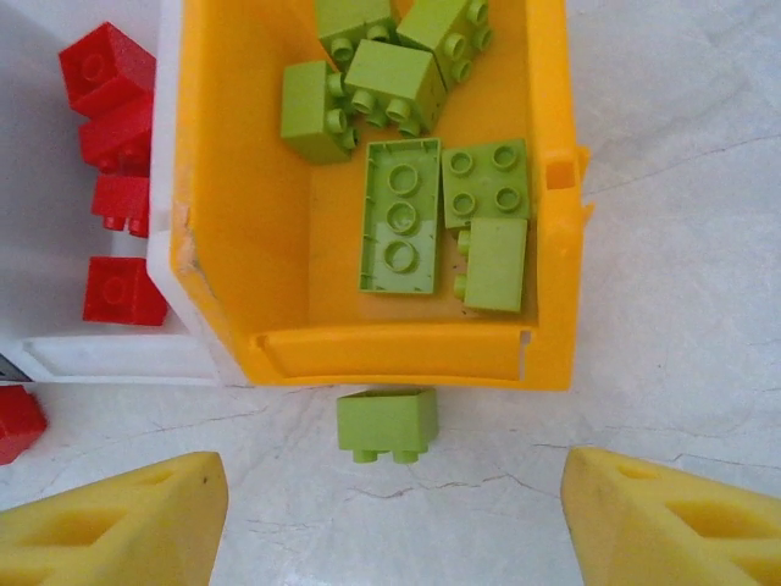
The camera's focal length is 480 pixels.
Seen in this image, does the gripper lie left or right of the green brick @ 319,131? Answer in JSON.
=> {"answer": "right"}
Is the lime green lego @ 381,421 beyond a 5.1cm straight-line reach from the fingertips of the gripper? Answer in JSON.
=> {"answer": true}
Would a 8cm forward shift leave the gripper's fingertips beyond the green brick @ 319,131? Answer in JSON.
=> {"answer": false}
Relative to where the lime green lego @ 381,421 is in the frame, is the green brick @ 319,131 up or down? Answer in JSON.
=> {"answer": "up"}
